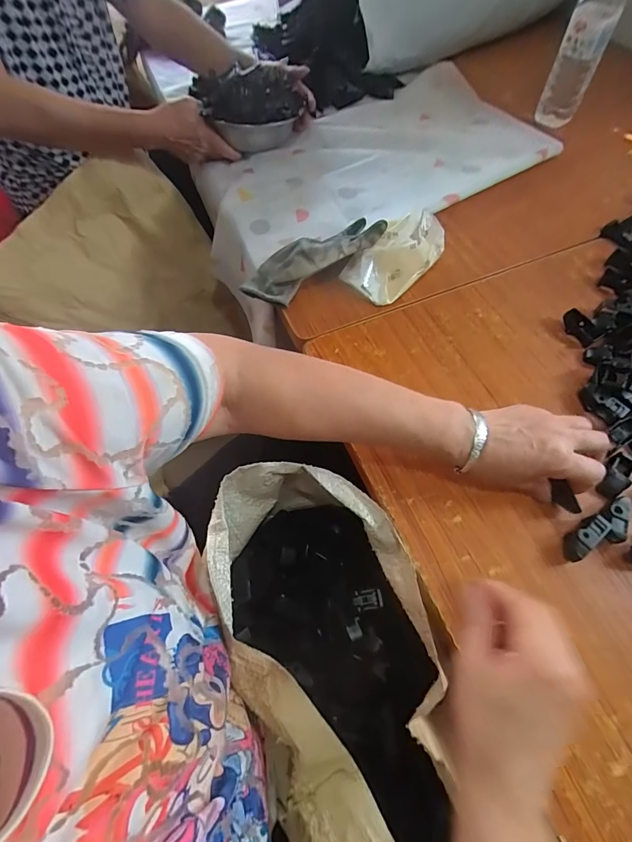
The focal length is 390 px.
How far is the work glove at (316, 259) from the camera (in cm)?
55.3
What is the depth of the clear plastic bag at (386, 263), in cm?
53.7
